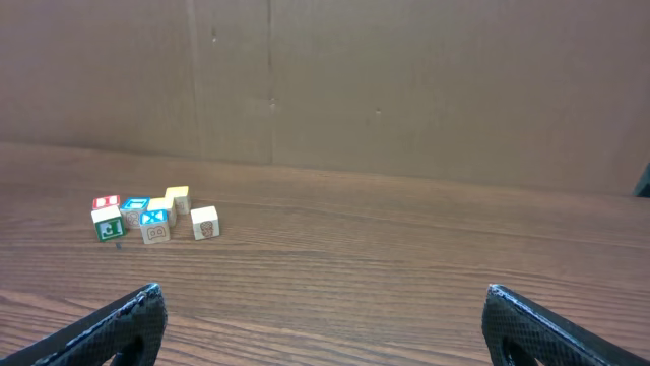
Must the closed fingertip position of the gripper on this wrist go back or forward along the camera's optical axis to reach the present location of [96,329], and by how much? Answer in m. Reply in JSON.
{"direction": "back", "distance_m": 0.027}

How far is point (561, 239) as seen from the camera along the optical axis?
458 mm

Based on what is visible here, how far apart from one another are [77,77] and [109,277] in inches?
18.94

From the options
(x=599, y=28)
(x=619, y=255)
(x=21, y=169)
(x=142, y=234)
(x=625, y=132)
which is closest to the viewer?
(x=142, y=234)

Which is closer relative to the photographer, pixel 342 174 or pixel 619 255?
pixel 619 255

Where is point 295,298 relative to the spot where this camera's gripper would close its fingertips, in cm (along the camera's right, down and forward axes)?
(-2.8, 8.6, 24.6)

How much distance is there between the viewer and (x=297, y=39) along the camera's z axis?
551 millimetres

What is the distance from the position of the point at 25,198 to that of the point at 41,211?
0.064 meters

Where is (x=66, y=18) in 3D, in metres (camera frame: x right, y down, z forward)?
(-0.461, -0.293, 0.588)

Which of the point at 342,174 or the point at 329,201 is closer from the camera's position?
the point at 329,201

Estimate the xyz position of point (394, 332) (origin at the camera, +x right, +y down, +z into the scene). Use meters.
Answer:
(0.068, 0.142, 0.308)

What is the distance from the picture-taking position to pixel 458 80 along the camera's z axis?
0.548 meters

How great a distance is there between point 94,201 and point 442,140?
0.555 m

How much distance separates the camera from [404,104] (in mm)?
575

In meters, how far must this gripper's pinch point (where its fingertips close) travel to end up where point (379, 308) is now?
0.264

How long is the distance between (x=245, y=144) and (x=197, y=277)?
0.333m

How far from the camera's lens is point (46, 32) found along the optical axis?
60.6cm

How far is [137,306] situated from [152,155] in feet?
2.206

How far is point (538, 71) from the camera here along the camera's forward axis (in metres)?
0.525

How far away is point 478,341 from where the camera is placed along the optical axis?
303 millimetres

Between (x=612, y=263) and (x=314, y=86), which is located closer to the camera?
(x=612, y=263)

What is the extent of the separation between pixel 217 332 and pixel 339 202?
0.912 feet

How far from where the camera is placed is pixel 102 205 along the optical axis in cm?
43.1

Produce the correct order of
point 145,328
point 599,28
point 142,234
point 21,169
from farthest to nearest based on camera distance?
point 21,169 > point 599,28 > point 142,234 > point 145,328

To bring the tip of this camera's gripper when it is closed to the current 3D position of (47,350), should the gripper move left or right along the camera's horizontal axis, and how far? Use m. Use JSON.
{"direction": "left", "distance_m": 0.049}

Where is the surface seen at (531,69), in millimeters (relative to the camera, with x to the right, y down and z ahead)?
(338, -180, 526)

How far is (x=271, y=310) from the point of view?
1.070ft
